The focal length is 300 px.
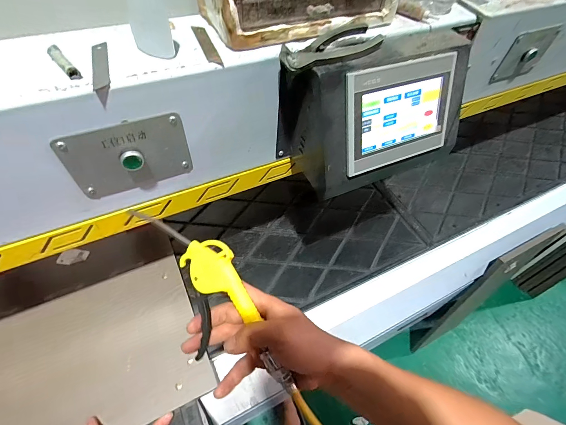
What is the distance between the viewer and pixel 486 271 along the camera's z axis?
92.5 centimetres

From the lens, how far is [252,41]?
38.7 cm

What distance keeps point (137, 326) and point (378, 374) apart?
0.483 metres

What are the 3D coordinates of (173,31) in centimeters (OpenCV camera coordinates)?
(-14.8, -24.5, 41.2)

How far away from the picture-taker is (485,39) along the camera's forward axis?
56.1 centimetres

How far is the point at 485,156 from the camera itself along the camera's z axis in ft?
3.513

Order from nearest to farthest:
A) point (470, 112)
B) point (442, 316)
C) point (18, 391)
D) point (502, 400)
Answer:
1. point (18, 391)
2. point (470, 112)
3. point (442, 316)
4. point (502, 400)

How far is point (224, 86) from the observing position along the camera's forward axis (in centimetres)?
40.3

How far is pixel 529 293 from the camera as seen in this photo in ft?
5.498

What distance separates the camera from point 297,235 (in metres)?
0.786

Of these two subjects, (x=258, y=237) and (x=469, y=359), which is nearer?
(x=258, y=237)

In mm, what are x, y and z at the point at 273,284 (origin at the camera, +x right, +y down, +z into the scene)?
(-24, 170, 717)

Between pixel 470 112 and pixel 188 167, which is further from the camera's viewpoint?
pixel 470 112

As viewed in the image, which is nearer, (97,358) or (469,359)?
(97,358)

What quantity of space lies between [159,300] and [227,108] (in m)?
0.414

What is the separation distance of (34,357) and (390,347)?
58.21 inches

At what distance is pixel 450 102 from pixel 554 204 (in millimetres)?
679

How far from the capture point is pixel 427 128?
500mm

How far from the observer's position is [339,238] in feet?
2.576

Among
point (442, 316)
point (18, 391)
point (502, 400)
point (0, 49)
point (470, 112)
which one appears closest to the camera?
point (0, 49)

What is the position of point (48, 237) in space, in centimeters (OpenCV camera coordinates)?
(-35.3, 3.8, 45.7)

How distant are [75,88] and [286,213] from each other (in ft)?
1.824

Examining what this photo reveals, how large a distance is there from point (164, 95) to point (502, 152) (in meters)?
1.124
